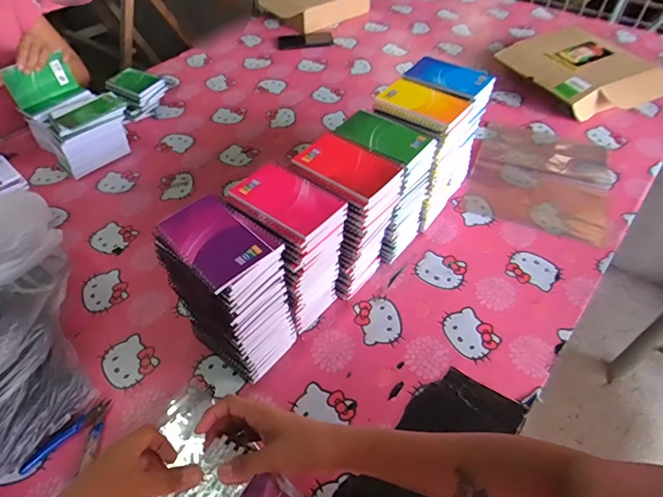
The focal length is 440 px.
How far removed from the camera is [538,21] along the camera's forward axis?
5.771 ft

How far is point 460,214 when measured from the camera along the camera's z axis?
2.925ft

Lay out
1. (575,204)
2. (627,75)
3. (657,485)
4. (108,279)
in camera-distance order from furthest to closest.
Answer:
(627,75)
(575,204)
(108,279)
(657,485)

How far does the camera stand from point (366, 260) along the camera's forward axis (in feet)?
2.58

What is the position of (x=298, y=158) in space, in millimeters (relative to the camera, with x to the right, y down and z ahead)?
(-46, -127, 619)

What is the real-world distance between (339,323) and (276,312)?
0.482ft

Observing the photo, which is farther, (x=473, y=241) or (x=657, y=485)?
(x=473, y=241)

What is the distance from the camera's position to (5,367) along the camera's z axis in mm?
533

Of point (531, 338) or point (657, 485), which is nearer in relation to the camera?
point (657, 485)

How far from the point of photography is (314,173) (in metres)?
0.60

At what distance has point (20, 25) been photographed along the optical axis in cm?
106.5

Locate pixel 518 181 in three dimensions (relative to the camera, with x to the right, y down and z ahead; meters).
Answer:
(0.410, -0.147, 0.983)

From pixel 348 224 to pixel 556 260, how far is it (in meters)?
0.44

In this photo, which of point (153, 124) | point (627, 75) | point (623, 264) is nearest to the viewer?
point (153, 124)

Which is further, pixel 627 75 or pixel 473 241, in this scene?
pixel 627 75

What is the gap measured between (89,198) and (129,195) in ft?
0.27

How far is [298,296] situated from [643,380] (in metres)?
1.74

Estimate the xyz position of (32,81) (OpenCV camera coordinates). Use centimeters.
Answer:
(-65.1, -36.4, 93.2)

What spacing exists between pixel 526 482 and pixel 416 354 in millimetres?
276

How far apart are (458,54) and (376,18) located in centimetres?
33.0

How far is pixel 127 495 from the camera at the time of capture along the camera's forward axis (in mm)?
392

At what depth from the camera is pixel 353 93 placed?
118.9cm

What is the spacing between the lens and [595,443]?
1.46m
